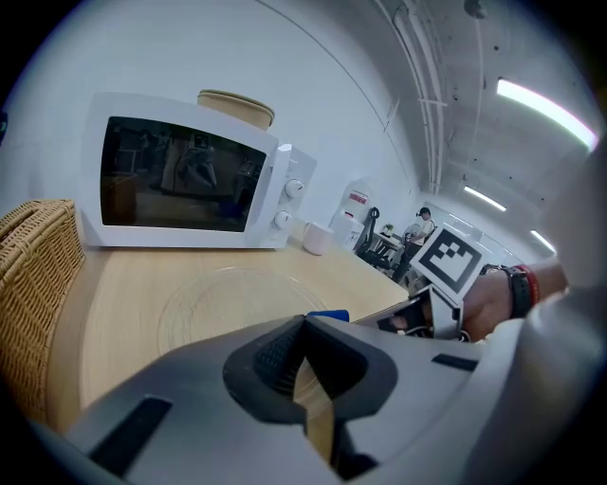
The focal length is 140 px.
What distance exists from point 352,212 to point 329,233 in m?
1.269

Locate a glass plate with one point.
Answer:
(228,294)

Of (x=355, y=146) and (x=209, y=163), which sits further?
(x=355, y=146)

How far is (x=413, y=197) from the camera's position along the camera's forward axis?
341.8 cm

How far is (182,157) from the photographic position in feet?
0.534

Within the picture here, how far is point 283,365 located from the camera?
0.076 m

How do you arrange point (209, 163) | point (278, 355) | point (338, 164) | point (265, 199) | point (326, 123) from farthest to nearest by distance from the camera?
point (338, 164), point (326, 123), point (265, 199), point (209, 163), point (278, 355)

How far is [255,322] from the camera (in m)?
0.182

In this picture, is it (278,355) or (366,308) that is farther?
(366,308)

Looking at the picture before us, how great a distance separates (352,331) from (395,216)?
152.65 inches

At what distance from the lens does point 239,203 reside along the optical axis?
262mm

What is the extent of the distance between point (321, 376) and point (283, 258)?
0.314m

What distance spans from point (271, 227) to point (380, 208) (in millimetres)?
2613

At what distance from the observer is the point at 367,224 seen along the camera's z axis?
7.474ft

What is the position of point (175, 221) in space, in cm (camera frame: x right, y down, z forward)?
(-22.2, -4.0, 20.1)

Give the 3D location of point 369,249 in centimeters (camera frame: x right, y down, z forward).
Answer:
(116.1, 10.3, 238.6)

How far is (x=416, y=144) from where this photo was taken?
7.083 ft

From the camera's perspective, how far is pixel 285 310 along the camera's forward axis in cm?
22.4
